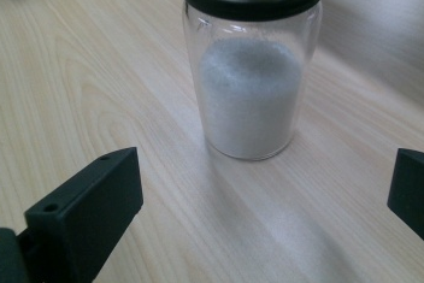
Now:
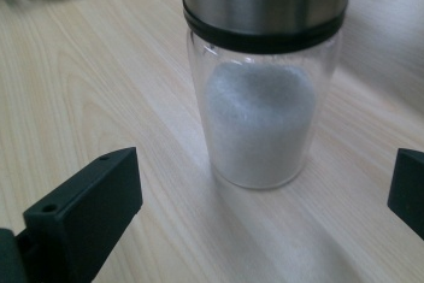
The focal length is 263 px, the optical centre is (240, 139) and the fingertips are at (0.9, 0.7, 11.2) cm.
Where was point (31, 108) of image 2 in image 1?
[31, 90]
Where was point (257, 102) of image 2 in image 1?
[247, 72]
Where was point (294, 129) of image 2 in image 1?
[281, 96]
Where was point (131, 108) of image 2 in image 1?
[129, 89]
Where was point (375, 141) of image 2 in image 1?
[358, 118]
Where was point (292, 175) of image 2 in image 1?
[280, 146]
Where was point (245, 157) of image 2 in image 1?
[236, 125]
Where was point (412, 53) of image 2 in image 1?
[396, 39]
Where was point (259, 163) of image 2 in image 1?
[250, 132]
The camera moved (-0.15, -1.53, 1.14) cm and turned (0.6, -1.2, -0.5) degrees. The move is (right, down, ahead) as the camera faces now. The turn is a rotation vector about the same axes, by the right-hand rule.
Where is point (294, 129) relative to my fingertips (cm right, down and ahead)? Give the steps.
Same point in image 1: (281, 96)
Lens distortion: small
With the camera's turn undone = (281, 96) rotated by (-0.6, 1.2, 0.5) degrees = (287, 99)
Shift in y = 99 - 129 = -30 px
Pixels from centre = 99 - 139 = -40 px
Depth = (focal length * move down - pixels from centre * move ahead) / shift = (263 * (-1.53) - (-40) * 1.14) / (-30) = (-402.39 - (-45.6)) / (-30) = -356.79 / (-30) = 11.9 cm
Right of the camera = (x - centre x) * depth / focal length = (294 - 240) * 11.9 / 263 = 2.4 cm
Down from the camera = (y - centre y) * depth / focal length = (129 - 139) * 11.9 / 263 = -0.5 cm
From the fingertips = (right, down, depth) - fingertips = (2.4, -0.5, 11.9) - (0.9, 0.7, 11.2) = (1.5, -1.2, 0.7) cm
Would closing now pinch that exact spot? maybe
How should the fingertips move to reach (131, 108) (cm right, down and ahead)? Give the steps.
Same point in image 1: (129, 89)
Lens distortion: small
With the camera's turn undone = (129, 89) rotated by (-0.6, 1.2, 0.5) degrees = (136, 91)
Shift in y = 91 - 108 = -17 px
Pixels from centre = 91 - 139 = -48 px
Depth = (focal length * move down - pixels from centre * move ahead) / shift = (263 * (-1.53) - (-48) * 1.14) / (-17) = (-402.39 - (-54.72)) / (-17) = -347.67 / (-17) = 20.5 cm
Right of the camera = (x - centre x) * depth / focal length = (131 - 240) * 20.5 / 263 = -8.5 cm
Down from the camera = (y - centre y) * depth / focal length = (108 - 139) * 20.5 / 263 = -2.4 cm
From the fingertips = (right, down, depth) - fingertips = (-8.5, -2.4, 20.5) - (0.9, 0.7, 11.2) = (-9.4, -3.1, 9.3) cm
Would closing now pinch that exact spot? no
